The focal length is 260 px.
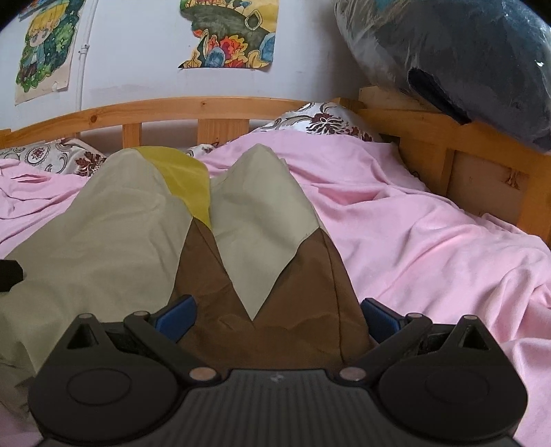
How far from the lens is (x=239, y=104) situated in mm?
518

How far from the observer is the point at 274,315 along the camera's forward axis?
14.4 centimetres

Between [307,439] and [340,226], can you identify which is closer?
[307,439]

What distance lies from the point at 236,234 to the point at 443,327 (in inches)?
6.75

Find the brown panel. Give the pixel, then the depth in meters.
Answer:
[276, 303], 0.149 meters

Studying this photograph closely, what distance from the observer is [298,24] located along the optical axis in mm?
501

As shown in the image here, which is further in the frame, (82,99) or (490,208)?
(82,99)

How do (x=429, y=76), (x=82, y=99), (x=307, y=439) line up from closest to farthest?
(x=307, y=439)
(x=429, y=76)
(x=82, y=99)

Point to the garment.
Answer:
(114, 220)

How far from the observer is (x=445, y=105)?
0.229 metres

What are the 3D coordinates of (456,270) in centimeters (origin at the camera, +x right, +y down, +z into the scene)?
(12.4, 2.3, 14.6)

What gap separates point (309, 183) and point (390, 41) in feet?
0.819

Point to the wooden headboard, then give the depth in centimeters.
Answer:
[207, 107], 50.6 centimeters

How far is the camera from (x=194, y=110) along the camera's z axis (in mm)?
504

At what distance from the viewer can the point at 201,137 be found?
0.535 metres

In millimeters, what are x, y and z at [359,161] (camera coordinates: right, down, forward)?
(115, -110, 344)

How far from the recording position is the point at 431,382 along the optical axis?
0.046m

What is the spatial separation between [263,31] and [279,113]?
251 mm

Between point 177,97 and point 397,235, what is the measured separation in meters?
0.543

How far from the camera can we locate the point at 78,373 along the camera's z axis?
1.69 inches
